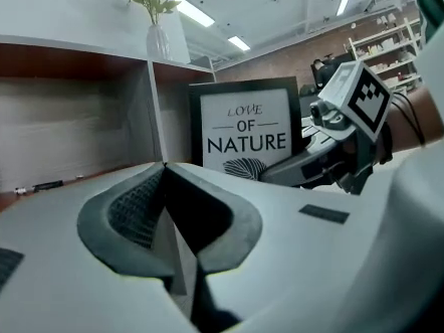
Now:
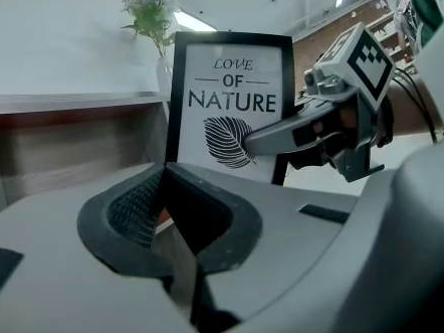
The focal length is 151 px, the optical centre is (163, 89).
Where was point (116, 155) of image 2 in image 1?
[95, 118]
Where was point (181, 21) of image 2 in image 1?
[181, 9]
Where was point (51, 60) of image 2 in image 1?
[41, 16]
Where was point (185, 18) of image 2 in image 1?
[185, 6]
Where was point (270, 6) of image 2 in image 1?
[271, 5]
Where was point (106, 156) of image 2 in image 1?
[86, 117]
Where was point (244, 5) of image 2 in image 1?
[245, 0]
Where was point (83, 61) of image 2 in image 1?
[74, 21]
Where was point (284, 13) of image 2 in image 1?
[285, 14]
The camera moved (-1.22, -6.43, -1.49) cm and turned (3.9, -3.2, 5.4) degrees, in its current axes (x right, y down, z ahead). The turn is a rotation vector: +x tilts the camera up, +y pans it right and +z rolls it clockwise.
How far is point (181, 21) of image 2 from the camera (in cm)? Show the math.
Match in image 1: (181, 9)
Lens distortion: too large to triangulate
Estimated depth ~ 224.6 cm
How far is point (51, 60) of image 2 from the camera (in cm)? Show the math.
Match in image 1: (41, 16)
Lens distortion: too large to triangulate
Estimated depth ~ 37.3 cm
